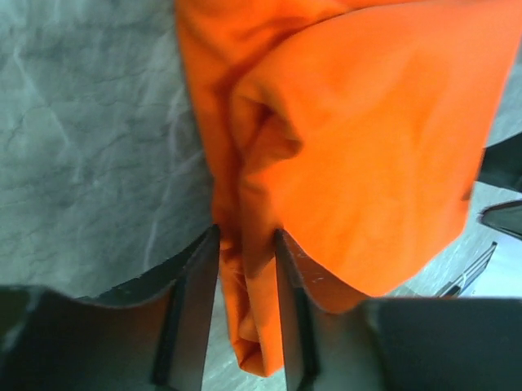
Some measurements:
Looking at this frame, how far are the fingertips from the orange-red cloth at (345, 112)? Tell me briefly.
The orange-red cloth is 7.1 cm away.
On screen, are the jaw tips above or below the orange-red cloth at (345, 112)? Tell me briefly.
In the image, the jaw tips are below the orange-red cloth at (345, 112).
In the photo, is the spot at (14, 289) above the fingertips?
No.
